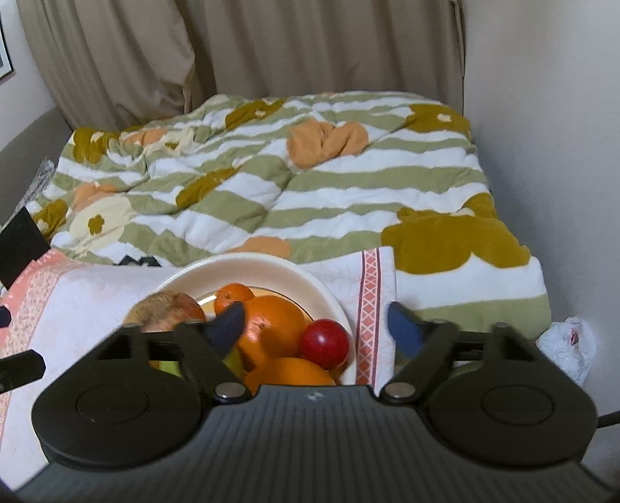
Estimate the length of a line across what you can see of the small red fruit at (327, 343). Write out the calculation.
Actual size ≈ 3.2 cm
Edges: (303, 331), (350, 356)
Size in the image = √((350 - 303)² + (356 - 331)²) = 53 px
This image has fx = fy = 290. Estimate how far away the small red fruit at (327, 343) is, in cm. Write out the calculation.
Distance from the camera = focal length · actual size / size in the image = 290 · 3.2 / 53 = 17.5 cm
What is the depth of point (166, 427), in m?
0.041
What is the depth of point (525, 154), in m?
0.583
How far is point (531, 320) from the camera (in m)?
0.283
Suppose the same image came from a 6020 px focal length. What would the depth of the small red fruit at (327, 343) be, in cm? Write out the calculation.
Distance from the camera = focal length · actual size / size in the image = 6020 · 3.2 / 53 = 363.5 cm
